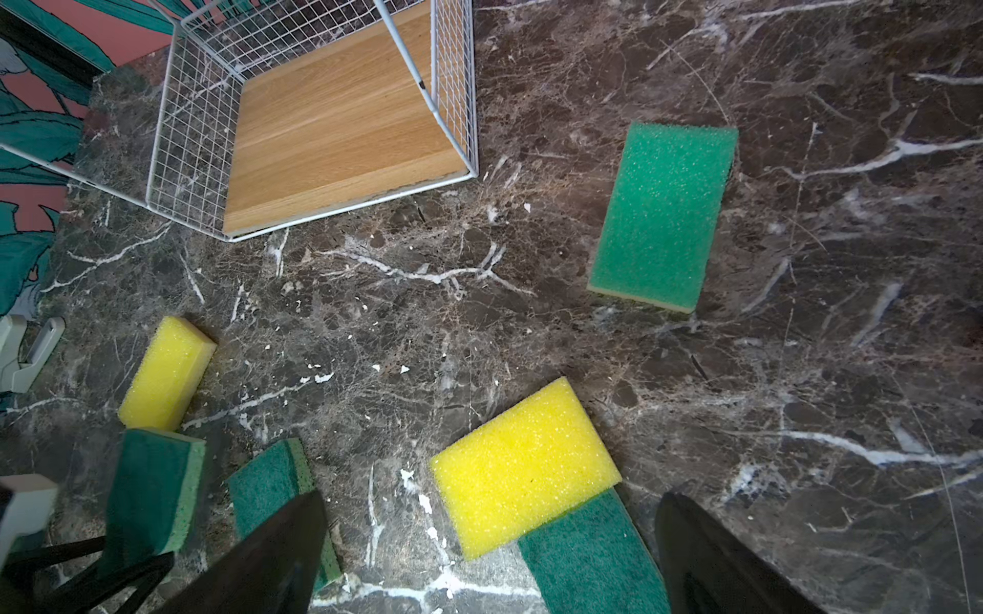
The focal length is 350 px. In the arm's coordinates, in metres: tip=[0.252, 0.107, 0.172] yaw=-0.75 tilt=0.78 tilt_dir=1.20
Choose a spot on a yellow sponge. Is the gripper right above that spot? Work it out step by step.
Yellow sponge: at (530, 465)
Spot straight below the gripper: (558, 454)
Offset right in the image ≈ -0.018 m
Offset up in the image ≈ -0.007 m
Image right, in the arm's axes = (cos(yaw), sin(yaw)) = (cos(-0.75), sin(-0.75)) = (0.732, -0.682)
Image up, in the arm's axes = (-sin(yaw), cos(yaw)) = (0.682, 0.732)
Move = offset right × image right + offset up × image up = -0.018 × (0.732, -0.682) + (-0.007) × (0.682, 0.732) = (-0.018, 0.007) m
Goal = tip + move = (0.252, 0.107) + (-0.018, 0.007) = (0.234, 0.114) m
Distance to move = √((-0.018)² + 0.007²) = 0.019 m
Lined up (within 0.02 m)? 0.019 < 0.02, so yes
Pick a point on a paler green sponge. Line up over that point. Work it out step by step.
Paler green sponge: at (274, 478)
Spot straight below the gripper: (558, 454)
Offset right in the image ≈ -0.240 m
Offset up in the image ≈ -0.027 m
Image right, in the arm's axes = (cos(yaw), sin(yaw)) = (cos(-0.75), sin(-0.75)) = (0.732, -0.682)
Image up, in the arm's axes = (-sin(yaw), cos(yaw)) = (0.682, 0.732)
Move = offset right × image right + offset up × image up = -0.240 × (0.732, -0.682) + (-0.027) × (0.682, 0.732) = (-0.194, 0.144) m
Goal = tip + move = (0.252, 0.107) + (-0.194, 0.144) = (0.058, 0.251) m
Distance to move = √((-0.194)² + 0.144²) = 0.242 m
Already lined up (within 0.02 m)? 0.242 ≥ 0.02, so no
